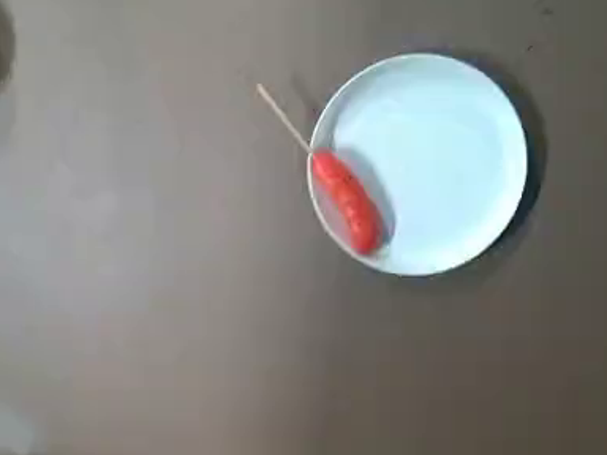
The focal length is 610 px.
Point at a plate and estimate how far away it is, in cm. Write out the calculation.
Location: (421, 125)
Edges: (418, 54), (418, 274)
Span in the image = 274 - 54 = 220 px
Physical span: about 18.6 cm
Distance from the camera = focal length * physical span / span in the image = 610 * 18.6 / 220 = 51.6 cm
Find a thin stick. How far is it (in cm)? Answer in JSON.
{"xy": [260, 86], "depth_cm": 55.0}
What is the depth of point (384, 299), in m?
0.584
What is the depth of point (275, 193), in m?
0.578
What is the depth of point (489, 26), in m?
0.493
